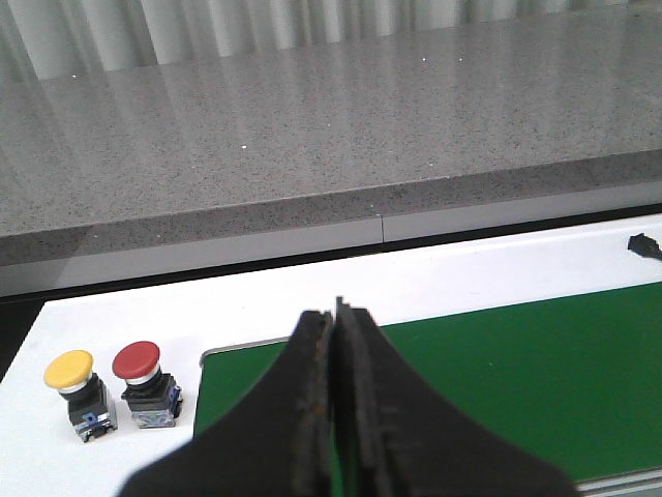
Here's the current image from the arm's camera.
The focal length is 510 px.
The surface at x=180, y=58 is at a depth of 1111 mm.
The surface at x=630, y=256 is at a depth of 567 mm.
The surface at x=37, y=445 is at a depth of 452 mm.
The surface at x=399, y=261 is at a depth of 605 mm.
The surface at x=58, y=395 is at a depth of 497 mm.
